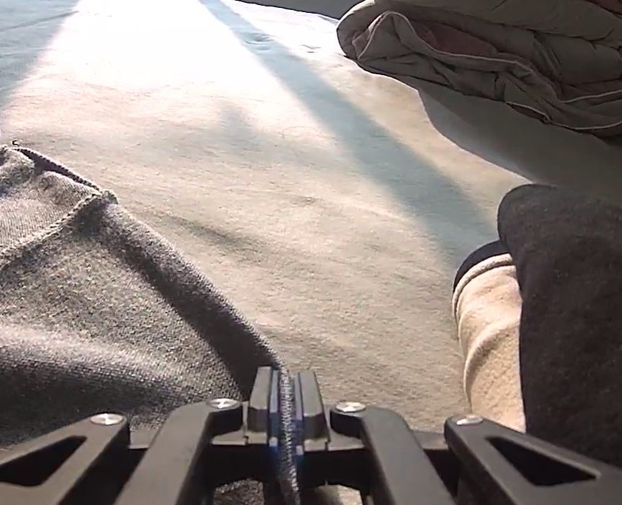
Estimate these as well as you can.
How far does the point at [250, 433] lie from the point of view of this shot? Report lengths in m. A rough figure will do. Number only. 0.10
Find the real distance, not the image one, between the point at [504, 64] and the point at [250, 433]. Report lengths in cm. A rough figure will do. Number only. 69
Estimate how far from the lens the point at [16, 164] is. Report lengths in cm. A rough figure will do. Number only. 23
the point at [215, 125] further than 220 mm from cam Yep
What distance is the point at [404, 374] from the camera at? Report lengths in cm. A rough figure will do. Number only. 19
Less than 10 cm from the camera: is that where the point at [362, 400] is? Nope
